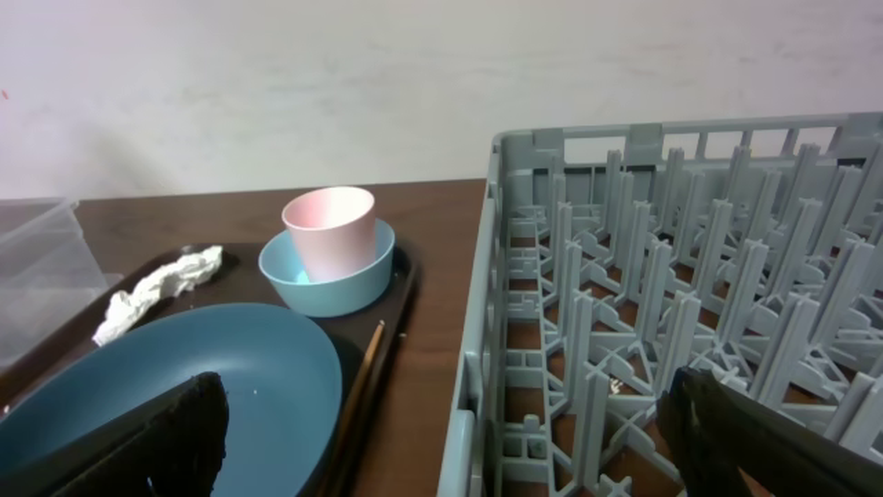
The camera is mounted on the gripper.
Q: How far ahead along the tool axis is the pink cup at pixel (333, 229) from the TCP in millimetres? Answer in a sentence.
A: The approach depth from the fingertips to the pink cup at pixel (333, 229) is about 241 millimetres.
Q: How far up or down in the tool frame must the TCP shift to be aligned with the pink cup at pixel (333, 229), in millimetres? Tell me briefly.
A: Shift 58 millimetres down.
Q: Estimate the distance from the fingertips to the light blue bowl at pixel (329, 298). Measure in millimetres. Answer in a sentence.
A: Measured at the fingertips, my distance to the light blue bowl at pixel (329, 298) is 279 millimetres.
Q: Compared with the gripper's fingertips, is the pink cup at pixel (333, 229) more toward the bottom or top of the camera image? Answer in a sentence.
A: The pink cup at pixel (333, 229) is nearer the top of the camera image than the gripper's fingertips.
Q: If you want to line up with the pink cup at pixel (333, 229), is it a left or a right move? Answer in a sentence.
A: Relative to the gripper, the pink cup at pixel (333, 229) is on the left.
